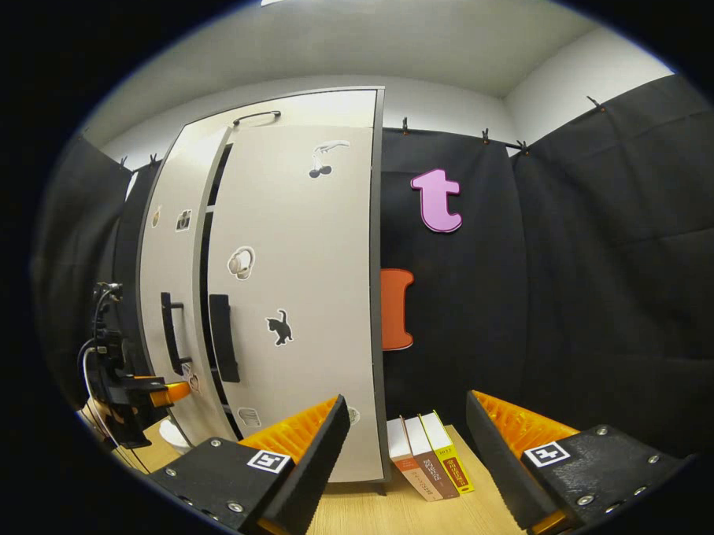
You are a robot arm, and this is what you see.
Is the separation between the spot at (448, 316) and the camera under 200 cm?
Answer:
Yes
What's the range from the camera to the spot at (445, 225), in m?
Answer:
0.848 m
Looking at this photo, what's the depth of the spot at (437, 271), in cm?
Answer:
82.2 cm
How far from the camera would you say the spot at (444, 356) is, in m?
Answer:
0.771 m
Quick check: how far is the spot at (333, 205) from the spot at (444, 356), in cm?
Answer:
67.8 cm
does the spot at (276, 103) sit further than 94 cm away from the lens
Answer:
No
